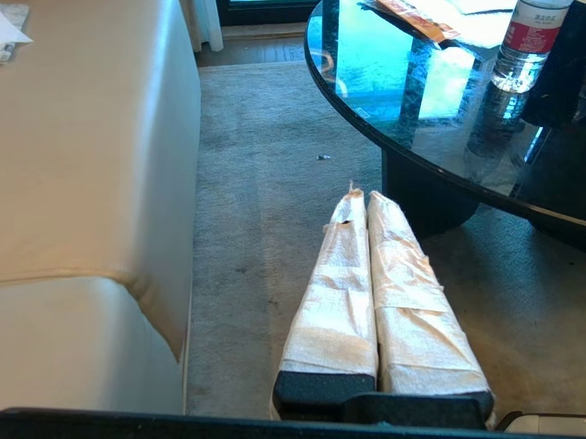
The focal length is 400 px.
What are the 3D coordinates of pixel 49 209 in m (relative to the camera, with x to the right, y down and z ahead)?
(-0.266, -0.011, 0.456)

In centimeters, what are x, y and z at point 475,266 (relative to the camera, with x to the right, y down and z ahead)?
(42.7, 11.0, 88.8)

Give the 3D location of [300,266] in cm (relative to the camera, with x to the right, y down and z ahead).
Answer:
(1.8, 10.9, 91.4)

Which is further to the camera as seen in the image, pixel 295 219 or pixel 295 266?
pixel 295 219

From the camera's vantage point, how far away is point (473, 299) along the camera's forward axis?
0.83 meters

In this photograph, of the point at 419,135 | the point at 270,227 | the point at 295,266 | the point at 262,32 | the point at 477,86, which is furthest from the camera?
the point at 262,32

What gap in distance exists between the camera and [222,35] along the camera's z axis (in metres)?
1.61

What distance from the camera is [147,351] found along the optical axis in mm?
428

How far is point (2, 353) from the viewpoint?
341 millimetres

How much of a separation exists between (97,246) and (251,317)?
1.502 ft

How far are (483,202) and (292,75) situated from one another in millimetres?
1191

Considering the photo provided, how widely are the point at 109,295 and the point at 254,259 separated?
0.55m

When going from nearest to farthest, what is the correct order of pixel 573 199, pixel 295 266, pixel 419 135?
pixel 573 199 → pixel 419 135 → pixel 295 266

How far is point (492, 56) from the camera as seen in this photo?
0.64 metres

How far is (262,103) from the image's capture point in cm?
137.5

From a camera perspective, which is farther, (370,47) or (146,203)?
(370,47)

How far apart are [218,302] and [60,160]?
0.45m

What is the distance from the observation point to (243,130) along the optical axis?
1271mm

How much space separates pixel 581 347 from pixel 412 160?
60.8cm

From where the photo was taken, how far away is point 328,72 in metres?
0.63

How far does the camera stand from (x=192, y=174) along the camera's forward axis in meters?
0.79

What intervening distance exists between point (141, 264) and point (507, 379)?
2.244 ft

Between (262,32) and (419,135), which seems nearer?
(419,135)
